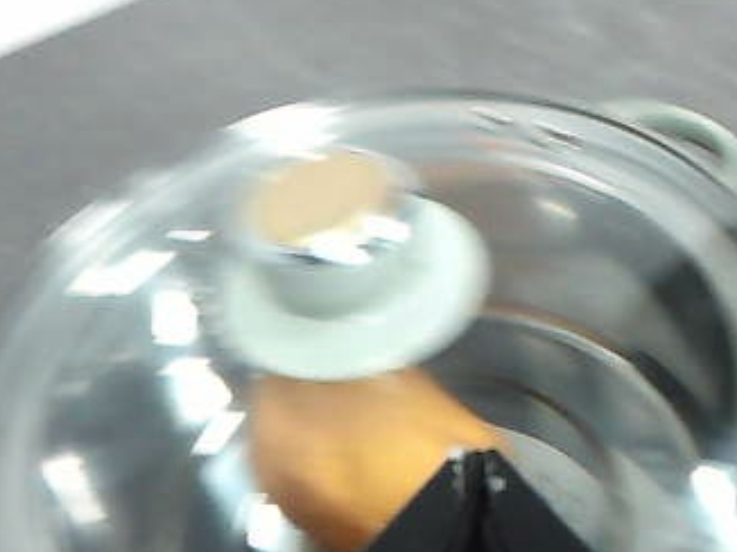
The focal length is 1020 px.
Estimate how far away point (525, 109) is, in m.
0.353
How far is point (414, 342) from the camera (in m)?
0.251
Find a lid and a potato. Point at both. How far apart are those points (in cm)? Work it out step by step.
Lid: pixel (392, 347), depth ≈ 25.0 cm
Potato: pixel (358, 455), depth ≈ 26.6 cm
Gap in the image plane ≈ 3.1 cm
Depth gap = 26.6 − 25.0 = 1.6 cm
Distance = √(gap in the image plane² + depth gap²) = √(3.1² + 1.6²) = 3.5 cm
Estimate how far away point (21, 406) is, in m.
0.308
